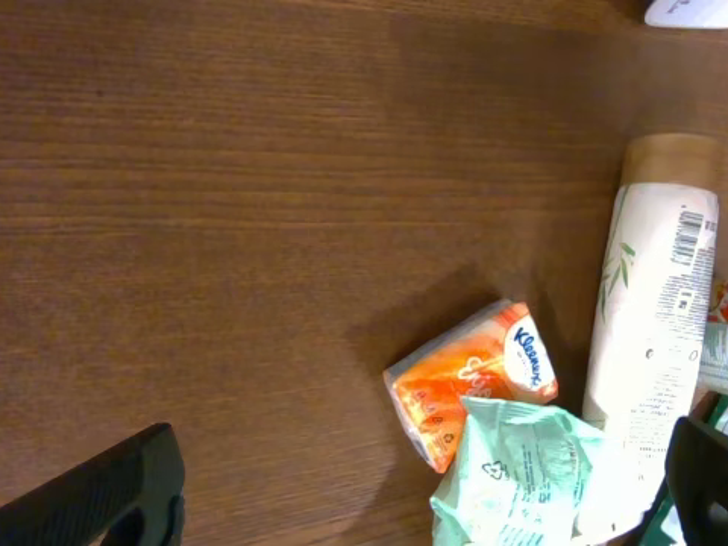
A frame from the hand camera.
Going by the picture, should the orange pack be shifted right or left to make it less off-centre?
left
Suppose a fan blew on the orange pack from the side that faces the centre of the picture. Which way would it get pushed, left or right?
right
